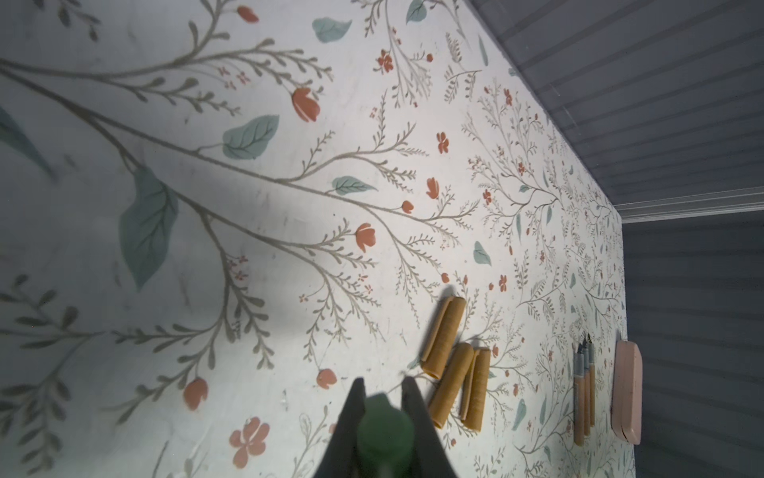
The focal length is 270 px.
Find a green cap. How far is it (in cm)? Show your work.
Location: (386, 427)
Endpoints: (357, 435), (414, 435)
Size in pixels = 414 - 357 = 57 px
Actual size ≈ 1.4 cm
Distance = focal length · actual size / size in pixels = 270 · 1.4 / 57 = 6.6 cm
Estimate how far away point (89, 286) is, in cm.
8.6
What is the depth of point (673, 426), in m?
0.577
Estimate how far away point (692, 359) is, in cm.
57.8
